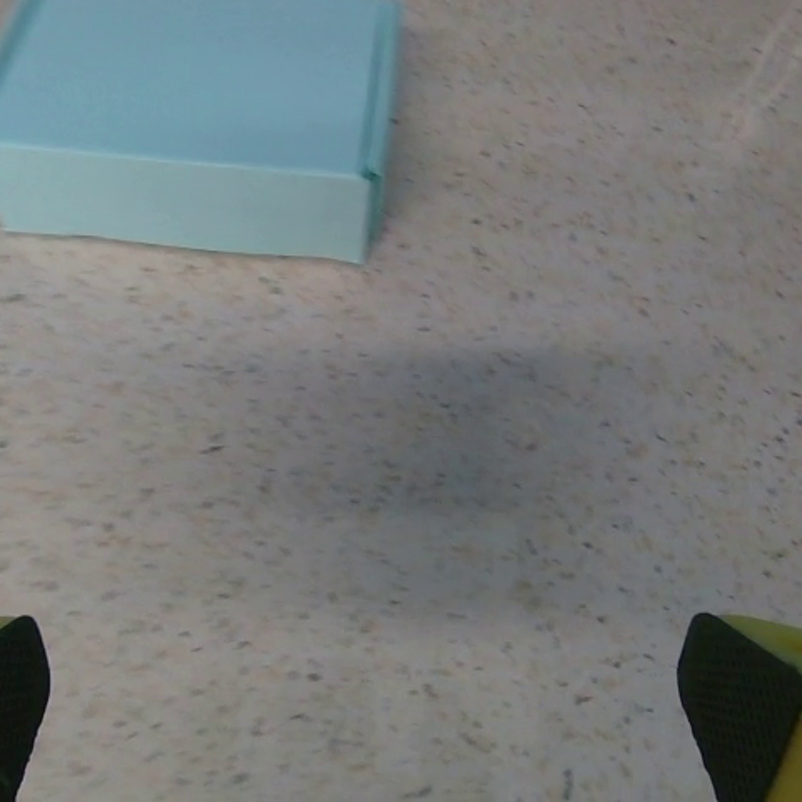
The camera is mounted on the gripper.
Q: What two moves in the plane normal to the approach direction would put the TCP in line with the light blue box located at <192, 124>? Reply in plain English.
A: Getting the TCP in line with the light blue box located at <192, 124> takes 0.060 m left and 0.060 m up.
Q: How far ahead of your fingertips is the light blue box located at <192, 124>, counting only the way the gripper faces? Reply in plain English.
A: The approach-axis offset between the TCP and the light blue box located at <192, 124> is 0.189 m.
